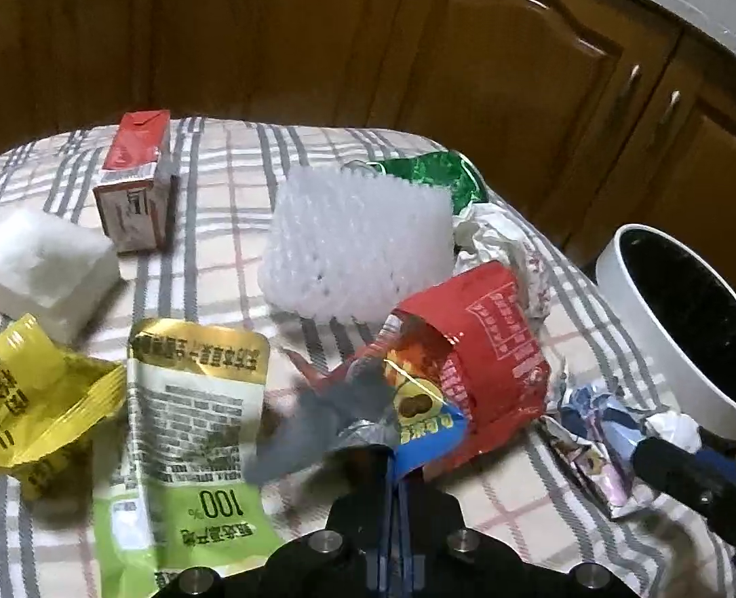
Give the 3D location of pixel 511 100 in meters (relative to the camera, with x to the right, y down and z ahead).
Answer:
(0.230, -0.336, 0.613)

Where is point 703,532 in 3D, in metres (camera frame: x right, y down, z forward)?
(0.162, 0.106, 0.128)

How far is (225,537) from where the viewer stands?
0.110 m

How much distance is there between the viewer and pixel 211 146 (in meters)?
0.283

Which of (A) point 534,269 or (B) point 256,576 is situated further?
(A) point 534,269

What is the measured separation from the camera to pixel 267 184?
0.261 meters

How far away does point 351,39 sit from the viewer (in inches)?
28.31

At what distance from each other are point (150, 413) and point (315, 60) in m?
0.870

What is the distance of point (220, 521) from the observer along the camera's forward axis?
113mm

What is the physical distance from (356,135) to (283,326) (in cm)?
21.5

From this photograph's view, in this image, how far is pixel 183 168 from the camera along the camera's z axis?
0.845 feet

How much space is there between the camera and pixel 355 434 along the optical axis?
11.0cm

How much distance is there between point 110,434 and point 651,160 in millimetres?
708

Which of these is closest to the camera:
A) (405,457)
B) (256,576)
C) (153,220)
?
(256,576)

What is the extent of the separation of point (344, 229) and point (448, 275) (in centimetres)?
4.4

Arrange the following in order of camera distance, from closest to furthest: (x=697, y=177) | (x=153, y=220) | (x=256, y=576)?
(x=256, y=576), (x=153, y=220), (x=697, y=177)

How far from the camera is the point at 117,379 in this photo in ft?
0.408

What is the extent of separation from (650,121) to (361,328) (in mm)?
592

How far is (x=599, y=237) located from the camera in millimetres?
633

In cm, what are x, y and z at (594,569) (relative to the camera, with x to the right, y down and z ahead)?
(4.2, 4.9, 5.8)

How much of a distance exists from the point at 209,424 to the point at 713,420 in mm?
280

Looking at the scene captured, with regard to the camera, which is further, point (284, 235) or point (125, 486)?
point (284, 235)

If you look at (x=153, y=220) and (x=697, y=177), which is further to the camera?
(x=697, y=177)
